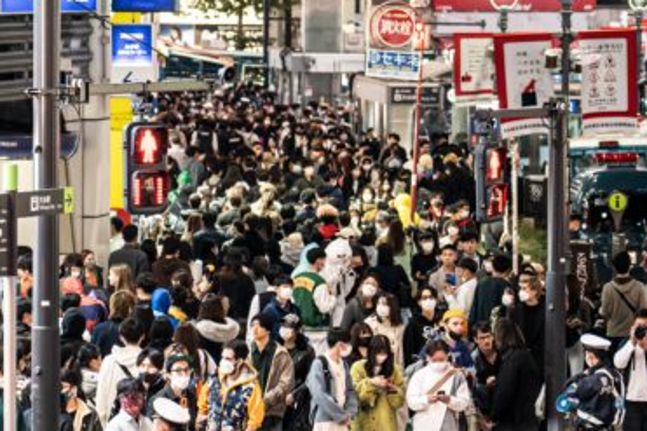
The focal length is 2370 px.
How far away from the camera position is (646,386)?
22549 millimetres

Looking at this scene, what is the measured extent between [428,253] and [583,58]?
5.18 metres

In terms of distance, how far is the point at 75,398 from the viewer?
18.3 m

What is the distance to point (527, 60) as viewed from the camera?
2425 cm

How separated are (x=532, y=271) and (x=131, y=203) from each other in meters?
4.36

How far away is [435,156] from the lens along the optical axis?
4375cm

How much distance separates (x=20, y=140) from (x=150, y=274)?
18.1 ft

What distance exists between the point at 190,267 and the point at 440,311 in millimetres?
3277

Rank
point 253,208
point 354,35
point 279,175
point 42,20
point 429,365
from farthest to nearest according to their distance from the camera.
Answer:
point 354,35, point 279,175, point 253,208, point 429,365, point 42,20

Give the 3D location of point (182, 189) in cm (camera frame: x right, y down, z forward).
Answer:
(-235, -44, 3948)

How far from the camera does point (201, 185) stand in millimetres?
39261

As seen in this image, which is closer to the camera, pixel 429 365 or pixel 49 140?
pixel 49 140

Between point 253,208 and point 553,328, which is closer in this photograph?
point 553,328

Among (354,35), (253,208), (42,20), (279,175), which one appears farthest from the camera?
(354,35)

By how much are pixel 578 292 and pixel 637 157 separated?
15.2 m

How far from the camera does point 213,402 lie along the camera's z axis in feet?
64.4

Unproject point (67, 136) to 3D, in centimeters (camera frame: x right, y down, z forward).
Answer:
(-349, -107, 3226)

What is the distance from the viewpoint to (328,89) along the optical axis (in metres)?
77.1

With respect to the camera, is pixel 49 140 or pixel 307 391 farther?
pixel 307 391

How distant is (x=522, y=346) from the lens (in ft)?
71.8

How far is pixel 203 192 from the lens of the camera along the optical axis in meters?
36.7

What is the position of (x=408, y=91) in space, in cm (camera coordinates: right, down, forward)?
(147, -213, 4077)

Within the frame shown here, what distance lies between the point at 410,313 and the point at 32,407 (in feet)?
29.6
